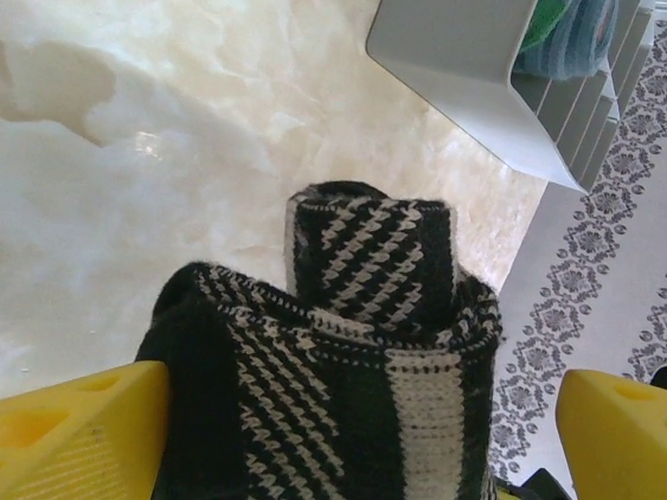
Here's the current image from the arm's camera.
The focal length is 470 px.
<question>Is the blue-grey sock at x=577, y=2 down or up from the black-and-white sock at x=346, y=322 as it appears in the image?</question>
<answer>up</answer>
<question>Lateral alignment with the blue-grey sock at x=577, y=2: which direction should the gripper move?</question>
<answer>right</answer>
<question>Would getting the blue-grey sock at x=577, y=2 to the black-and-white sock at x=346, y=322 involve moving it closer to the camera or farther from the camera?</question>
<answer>closer</answer>
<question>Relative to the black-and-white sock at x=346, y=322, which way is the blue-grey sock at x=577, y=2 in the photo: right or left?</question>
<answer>right</answer>
